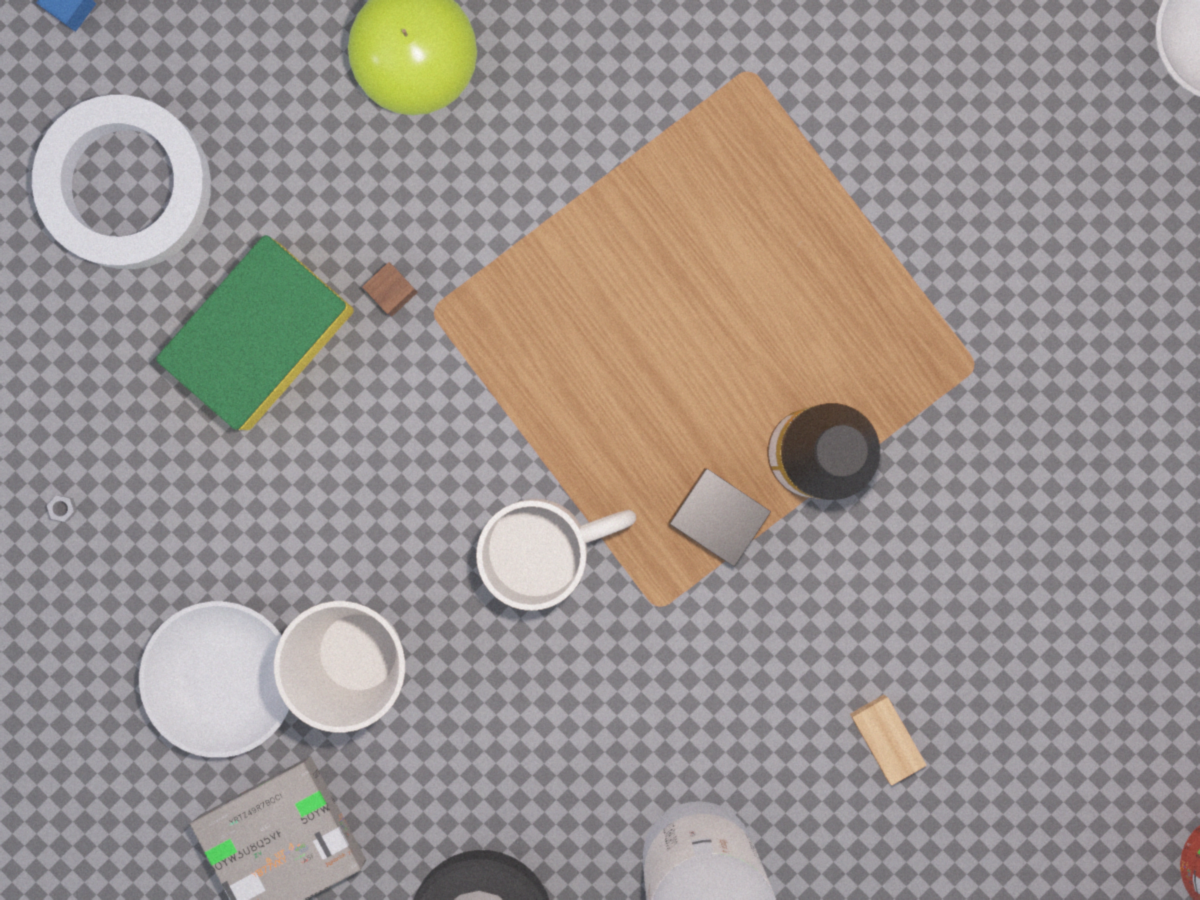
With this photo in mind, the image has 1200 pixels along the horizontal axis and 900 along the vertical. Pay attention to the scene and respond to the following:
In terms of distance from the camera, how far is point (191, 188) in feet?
3.603

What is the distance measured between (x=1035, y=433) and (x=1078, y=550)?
85 millimetres

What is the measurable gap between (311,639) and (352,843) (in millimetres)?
141

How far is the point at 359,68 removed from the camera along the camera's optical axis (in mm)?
1064

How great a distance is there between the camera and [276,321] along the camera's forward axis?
1083mm

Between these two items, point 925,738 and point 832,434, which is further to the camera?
point 925,738

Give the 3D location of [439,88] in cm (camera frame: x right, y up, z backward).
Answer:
(-10.3, 23.3, -106.3)

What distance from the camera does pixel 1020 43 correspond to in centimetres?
112.3

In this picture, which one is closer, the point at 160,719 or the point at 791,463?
the point at 791,463

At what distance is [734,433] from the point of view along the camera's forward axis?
3.675 ft

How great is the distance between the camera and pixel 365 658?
3.660 feet

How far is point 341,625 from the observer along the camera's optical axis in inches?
43.93

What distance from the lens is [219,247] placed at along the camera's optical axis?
112.2 centimetres

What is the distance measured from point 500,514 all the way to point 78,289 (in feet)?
1.105

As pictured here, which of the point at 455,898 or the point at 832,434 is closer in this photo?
the point at 832,434

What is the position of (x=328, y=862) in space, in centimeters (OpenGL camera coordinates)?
(-17.9, -27.2, -109.0)

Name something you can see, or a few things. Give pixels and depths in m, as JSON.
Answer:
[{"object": "box", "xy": [280, 838], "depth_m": 1.090}, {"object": "cup", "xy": [339, 666], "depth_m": 1.115}]

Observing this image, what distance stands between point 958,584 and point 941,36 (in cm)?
37.3
